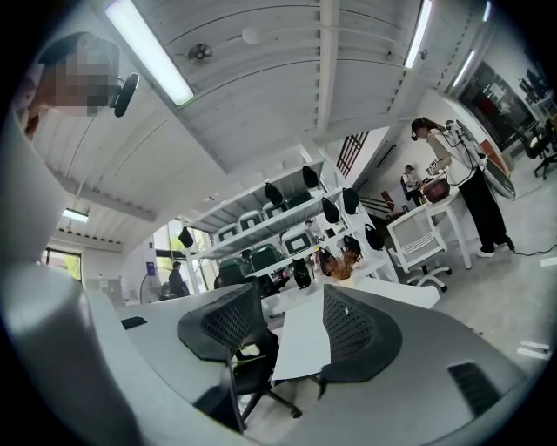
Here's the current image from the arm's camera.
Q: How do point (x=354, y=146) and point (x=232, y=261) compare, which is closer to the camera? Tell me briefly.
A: Should be point (x=232, y=261).
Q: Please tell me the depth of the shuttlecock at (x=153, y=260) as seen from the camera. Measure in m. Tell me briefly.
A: This photo doesn't show any shuttlecock.
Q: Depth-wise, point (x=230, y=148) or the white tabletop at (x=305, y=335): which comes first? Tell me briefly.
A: The white tabletop at (x=305, y=335) is closer.
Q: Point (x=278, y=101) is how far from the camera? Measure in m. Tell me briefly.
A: That's 1.46 metres.
